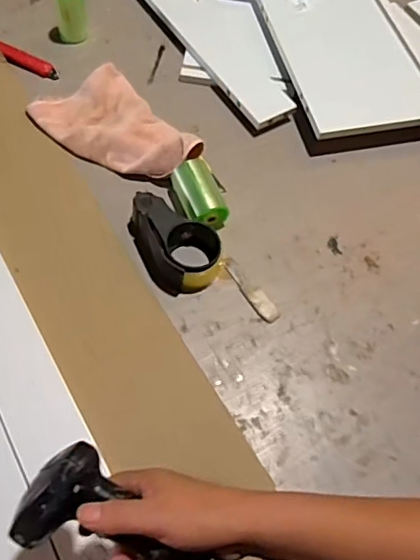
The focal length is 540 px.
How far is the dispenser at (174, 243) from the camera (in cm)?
77.7
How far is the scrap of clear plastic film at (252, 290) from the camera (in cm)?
74.9
